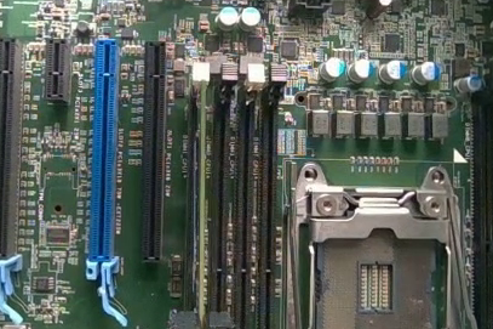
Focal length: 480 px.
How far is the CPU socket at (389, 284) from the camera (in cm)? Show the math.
True size ~ 7.1 cm
Edge pixels: (303, 286), (465, 283)
Apparent size = sqrt((465 - 303)**2 + (286 - 283)**2) = 162 px
Depth = focal length * true size / apparent size = 480 * 7.1 / 162 = 21.0 cm
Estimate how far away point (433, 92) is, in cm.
20.9
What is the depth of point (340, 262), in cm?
20.1
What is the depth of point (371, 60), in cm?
20.9
